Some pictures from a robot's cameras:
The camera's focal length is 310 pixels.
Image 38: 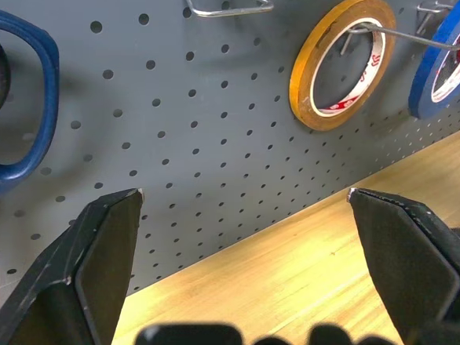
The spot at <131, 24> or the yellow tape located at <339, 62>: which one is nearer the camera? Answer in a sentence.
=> The spot at <131, 24> is closer.
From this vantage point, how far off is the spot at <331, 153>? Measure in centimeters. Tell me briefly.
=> Around 33.3 cm.
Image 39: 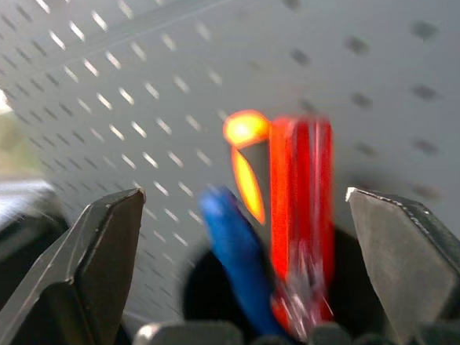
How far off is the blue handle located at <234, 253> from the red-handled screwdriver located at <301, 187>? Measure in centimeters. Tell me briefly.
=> Around 4.7 cm, point to point.
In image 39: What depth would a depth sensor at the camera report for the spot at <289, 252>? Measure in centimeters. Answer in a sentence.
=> It's about 13.4 cm away.
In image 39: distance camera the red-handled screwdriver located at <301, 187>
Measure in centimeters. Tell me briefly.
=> Roughly 12.6 cm from the viewpoint.
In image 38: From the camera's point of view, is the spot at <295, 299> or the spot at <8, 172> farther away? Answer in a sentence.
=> The spot at <295, 299> is farther.
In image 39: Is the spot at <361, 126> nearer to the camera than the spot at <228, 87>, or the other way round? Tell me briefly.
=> Going with the spot at <361, 126>.
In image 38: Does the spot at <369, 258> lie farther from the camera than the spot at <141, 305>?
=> no
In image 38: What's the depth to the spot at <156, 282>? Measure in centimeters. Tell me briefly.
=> Looks like 30.8 cm.
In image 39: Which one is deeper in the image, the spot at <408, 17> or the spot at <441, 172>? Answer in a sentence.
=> The spot at <441, 172> is more distant.
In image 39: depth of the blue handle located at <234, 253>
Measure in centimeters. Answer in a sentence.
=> I'd say 14.7 cm.
